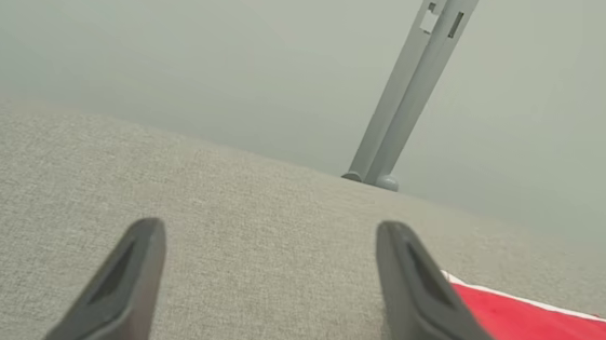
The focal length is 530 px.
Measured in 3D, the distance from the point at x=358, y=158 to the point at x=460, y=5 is 25.0 centimetres.
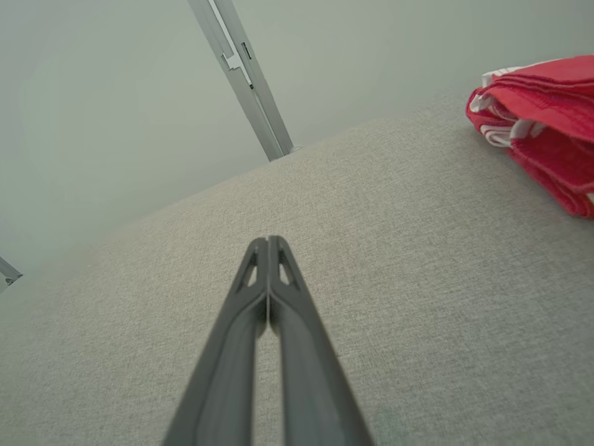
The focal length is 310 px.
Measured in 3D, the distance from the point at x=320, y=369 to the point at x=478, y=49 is 82.8 centimetres.
